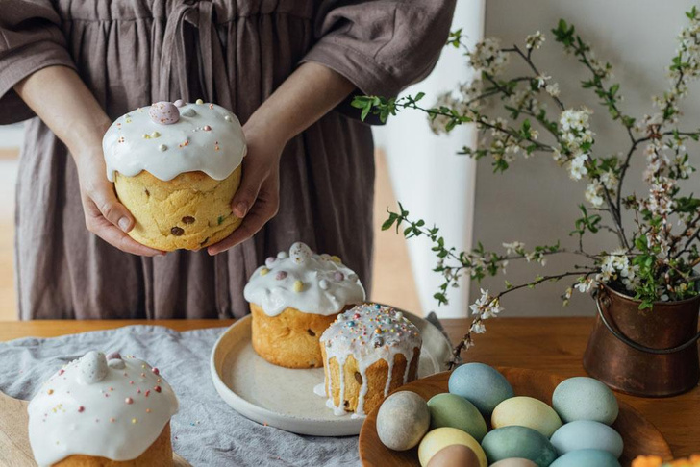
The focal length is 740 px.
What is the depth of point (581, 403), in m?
0.917
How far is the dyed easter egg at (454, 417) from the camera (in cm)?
89.6
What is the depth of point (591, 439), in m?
0.863
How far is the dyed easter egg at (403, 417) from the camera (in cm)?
86.3
